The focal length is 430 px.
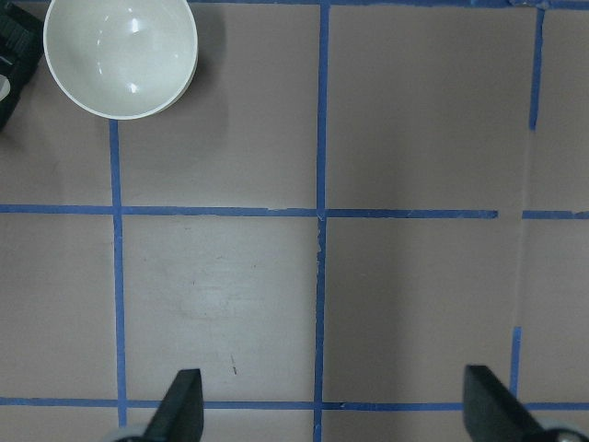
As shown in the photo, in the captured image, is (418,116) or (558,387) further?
(558,387)

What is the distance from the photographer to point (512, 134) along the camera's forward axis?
0.486 metres

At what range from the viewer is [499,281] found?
1.680ft

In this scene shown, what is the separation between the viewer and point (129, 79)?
18.76 inches

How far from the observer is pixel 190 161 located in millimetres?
490

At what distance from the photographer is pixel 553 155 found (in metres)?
0.489

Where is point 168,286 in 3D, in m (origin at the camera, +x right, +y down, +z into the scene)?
(-0.158, 0.079, 0.510)

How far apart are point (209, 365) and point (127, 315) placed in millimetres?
115

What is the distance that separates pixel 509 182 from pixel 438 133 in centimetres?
10.1

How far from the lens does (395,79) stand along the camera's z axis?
1.560 ft

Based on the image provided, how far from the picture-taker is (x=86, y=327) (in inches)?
20.41

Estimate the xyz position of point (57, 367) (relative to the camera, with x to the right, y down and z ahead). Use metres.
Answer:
(-0.300, 0.182, 0.527)

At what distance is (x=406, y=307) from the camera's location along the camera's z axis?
0.516 metres

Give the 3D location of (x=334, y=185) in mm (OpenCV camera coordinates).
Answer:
(37, -39, 494)

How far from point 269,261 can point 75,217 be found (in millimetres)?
230

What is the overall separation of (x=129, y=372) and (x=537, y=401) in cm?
50.6

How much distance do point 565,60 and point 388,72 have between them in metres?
0.195

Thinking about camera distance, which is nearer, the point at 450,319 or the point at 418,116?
the point at 418,116

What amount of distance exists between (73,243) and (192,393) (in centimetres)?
44.1

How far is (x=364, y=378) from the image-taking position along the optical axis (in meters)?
0.529
